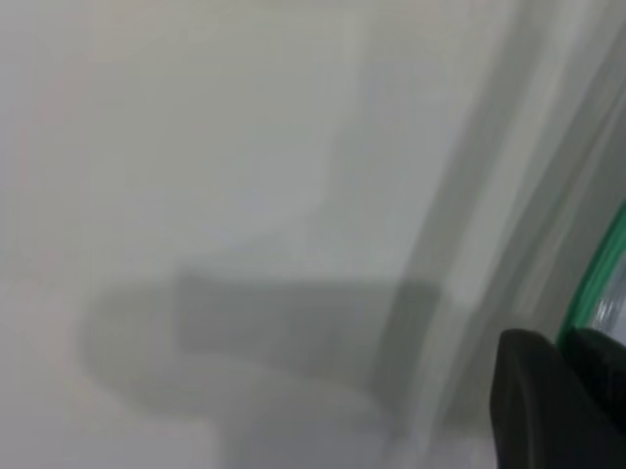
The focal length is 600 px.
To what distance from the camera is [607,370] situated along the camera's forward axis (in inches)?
4.00

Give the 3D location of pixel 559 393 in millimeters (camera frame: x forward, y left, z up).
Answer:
(96, -38, -24)

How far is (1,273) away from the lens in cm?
14.5

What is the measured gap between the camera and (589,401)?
93mm

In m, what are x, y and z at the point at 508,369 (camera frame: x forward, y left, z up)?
(0.121, -0.038, -0.026)

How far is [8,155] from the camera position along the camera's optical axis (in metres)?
0.147

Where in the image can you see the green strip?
[598, 283]

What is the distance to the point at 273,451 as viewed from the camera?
15.1 centimetres

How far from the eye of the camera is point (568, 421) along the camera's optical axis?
0.288 feet

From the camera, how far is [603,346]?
0.110 m

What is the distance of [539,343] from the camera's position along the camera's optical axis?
0.377 ft
